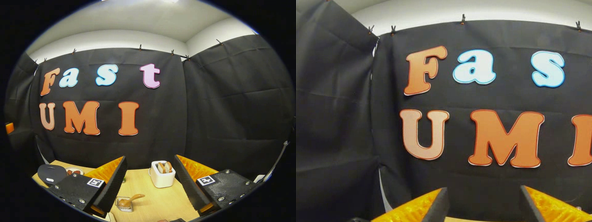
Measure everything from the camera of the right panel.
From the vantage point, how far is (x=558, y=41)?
70.6 centimetres

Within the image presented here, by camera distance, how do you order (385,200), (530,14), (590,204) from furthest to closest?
(385,200) > (530,14) > (590,204)

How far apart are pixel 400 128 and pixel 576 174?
1.06 meters

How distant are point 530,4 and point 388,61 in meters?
1.12

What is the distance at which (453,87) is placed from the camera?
0.87m

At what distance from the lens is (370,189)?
0.90 metres

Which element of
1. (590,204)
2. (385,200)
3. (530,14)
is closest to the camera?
(590,204)

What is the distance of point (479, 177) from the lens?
30.00 inches

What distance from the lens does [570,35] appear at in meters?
0.68

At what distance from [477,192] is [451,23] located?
3.875ft

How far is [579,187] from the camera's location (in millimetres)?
555

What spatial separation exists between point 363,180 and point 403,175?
0.28 meters

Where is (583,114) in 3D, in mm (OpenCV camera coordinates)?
(702, 10, 612)

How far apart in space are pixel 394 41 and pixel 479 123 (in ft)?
2.92

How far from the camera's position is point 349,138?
84.5cm

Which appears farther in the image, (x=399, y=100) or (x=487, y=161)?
(x=399, y=100)

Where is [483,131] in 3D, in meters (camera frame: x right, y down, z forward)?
(0.189, 0.115, 0.773)

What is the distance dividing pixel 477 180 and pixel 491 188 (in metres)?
0.09

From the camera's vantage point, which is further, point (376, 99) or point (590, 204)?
point (376, 99)

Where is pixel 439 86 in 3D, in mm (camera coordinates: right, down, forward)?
(-27, -156, 904)

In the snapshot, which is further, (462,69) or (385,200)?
(385,200)

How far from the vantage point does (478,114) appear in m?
0.79

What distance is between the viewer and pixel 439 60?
3.064 ft
